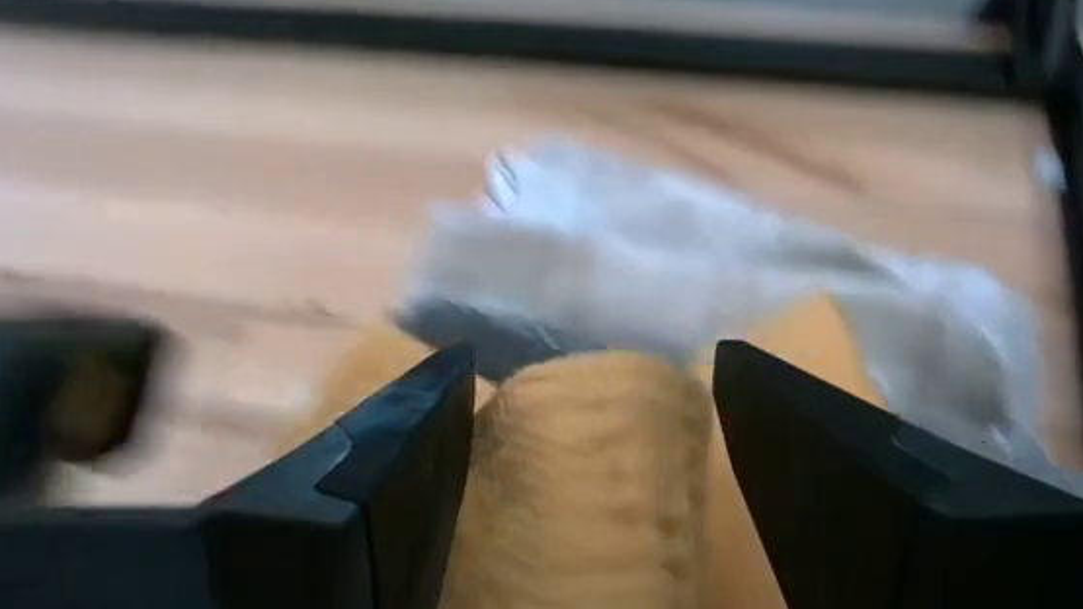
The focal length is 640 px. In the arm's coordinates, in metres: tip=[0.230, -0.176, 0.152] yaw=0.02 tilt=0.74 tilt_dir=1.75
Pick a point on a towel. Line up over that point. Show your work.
Towel: pixel (592, 469)
Spot straight below the gripper: (611, 401)
Error right in the image ≈ -0.004 m
Error up in the image ≈ -0.014 m
Image right, in the arm's axes = (cos(yaw), sin(yaw)) = (cos(0.02), sin(0.02)) = (1.000, 0.020)
Image up, in the arm's axes = (-sin(yaw), cos(yaw)) = (-0.020, 1.000)
Move = error right × image right + error up × image up = -0.004 × (1.000, 0.020) + (-0.014) × (-0.020, 1.000) = (-0.004, -0.014) m
Target = tip + move = (0.230, -0.176) + (-0.004, -0.014) = (0.226, -0.190) m
Length of the move = √((-0.004)² + (-0.014)²) = 0.015 m
Lined up to begin with (within 0.02 m)? 0.015 < 0.02, so yes
